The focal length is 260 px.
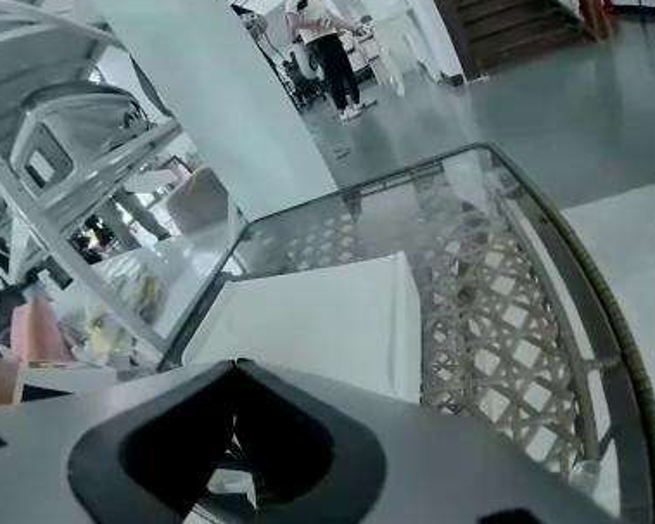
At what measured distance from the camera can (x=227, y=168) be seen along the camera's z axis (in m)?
0.623

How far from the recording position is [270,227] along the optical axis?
2.136 ft

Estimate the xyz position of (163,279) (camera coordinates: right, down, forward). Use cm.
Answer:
(-54.8, 7.4, 77.2)

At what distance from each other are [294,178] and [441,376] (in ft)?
1.764

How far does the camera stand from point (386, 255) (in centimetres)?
42.1

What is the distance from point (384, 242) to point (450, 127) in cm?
145.9

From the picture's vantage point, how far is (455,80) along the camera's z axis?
1863 mm

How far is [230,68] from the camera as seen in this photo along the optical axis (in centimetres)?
45.0

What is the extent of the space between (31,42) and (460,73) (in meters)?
2.591

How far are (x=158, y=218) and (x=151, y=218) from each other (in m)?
0.067

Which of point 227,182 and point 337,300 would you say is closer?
point 337,300

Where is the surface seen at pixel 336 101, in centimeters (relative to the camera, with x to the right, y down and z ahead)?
(17.3, -164.0, 246.8)

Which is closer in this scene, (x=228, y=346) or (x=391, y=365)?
(x=391, y=365)

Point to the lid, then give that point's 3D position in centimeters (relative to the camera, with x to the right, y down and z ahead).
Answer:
(325, 315), at (-0.1, 5.2, 26.0)

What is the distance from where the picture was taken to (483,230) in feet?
1.193

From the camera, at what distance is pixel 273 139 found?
56.8 cm

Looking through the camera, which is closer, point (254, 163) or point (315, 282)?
point (315, 282)

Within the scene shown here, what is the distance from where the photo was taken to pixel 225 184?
655 mm
